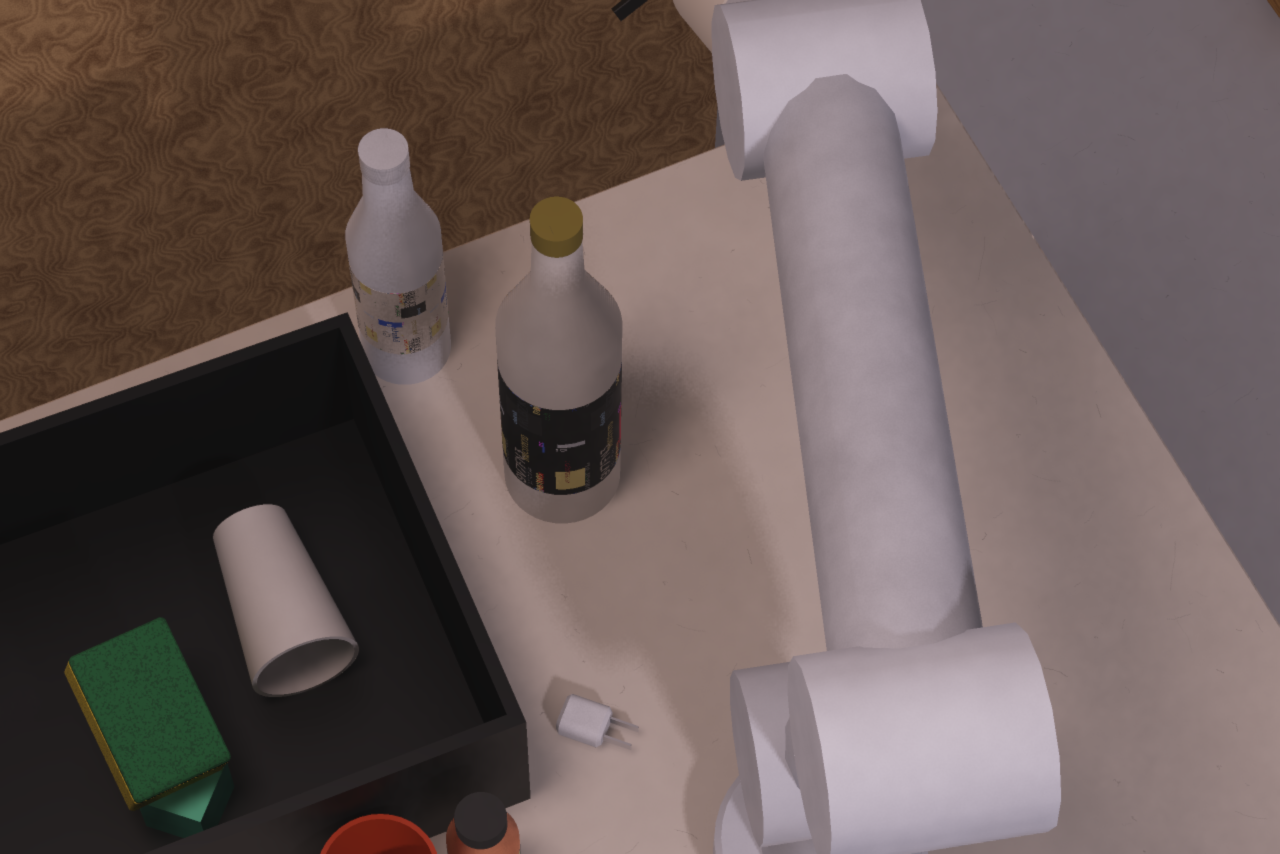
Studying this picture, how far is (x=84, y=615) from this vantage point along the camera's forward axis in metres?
1.772

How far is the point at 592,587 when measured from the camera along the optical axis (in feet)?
5.870

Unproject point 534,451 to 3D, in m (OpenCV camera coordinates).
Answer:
(-0.065, 0.015, 1.732)

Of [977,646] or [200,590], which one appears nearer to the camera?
[977,646]

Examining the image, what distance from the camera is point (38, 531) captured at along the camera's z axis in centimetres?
180.0

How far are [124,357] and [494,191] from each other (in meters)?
0.358

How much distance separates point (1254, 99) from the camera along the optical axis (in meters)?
2.776

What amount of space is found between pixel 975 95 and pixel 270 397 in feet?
3.898

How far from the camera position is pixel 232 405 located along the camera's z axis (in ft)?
5.798

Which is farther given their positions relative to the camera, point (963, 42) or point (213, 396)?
point (963, 42)

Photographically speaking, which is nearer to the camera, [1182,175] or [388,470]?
[388,470]

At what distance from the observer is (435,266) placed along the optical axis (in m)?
1.760

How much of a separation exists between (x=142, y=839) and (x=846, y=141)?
62.0 cm

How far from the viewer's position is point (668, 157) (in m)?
2.579

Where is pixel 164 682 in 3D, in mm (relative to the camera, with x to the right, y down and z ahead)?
(-280, 150, 1645)

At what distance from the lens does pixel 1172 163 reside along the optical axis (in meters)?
2.737

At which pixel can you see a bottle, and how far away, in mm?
(482,827), 1588 mm

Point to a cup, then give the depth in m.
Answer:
(280, 604), 1.704 m

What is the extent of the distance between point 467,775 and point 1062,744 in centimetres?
37.7
